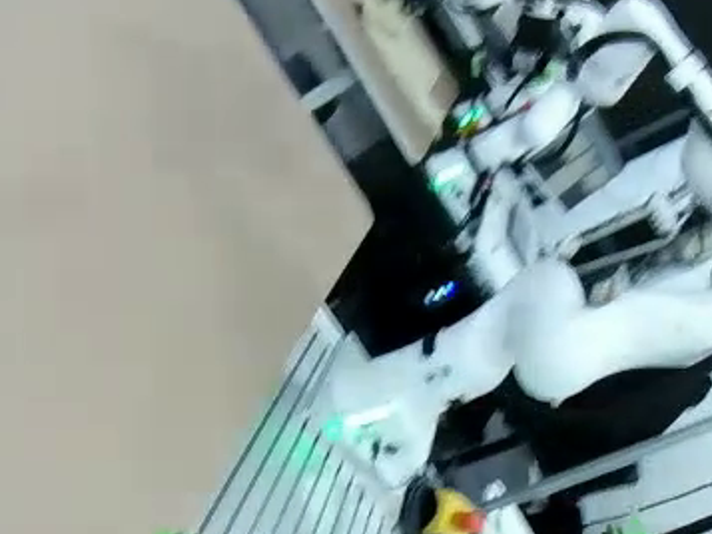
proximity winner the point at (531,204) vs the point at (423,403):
The point at (423,403)
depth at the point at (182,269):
68.9 centimeters
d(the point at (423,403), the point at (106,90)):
61.5 centimeters
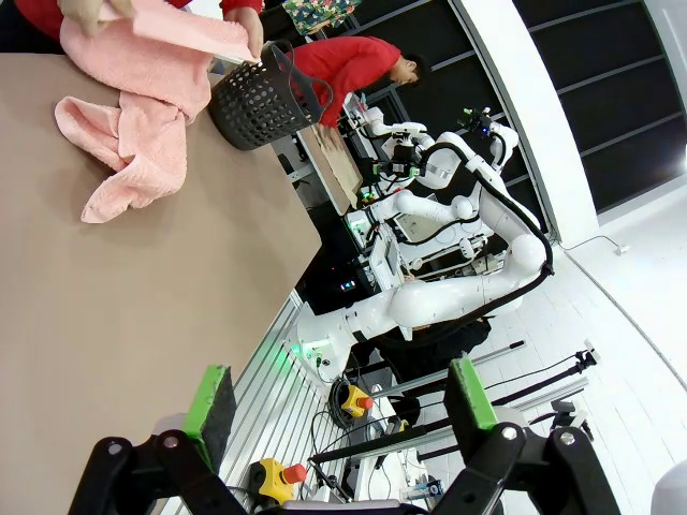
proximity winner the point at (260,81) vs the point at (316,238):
The point at (260,81)
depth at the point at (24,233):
31.9 centimeters
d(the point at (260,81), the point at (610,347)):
333.4 centimeters
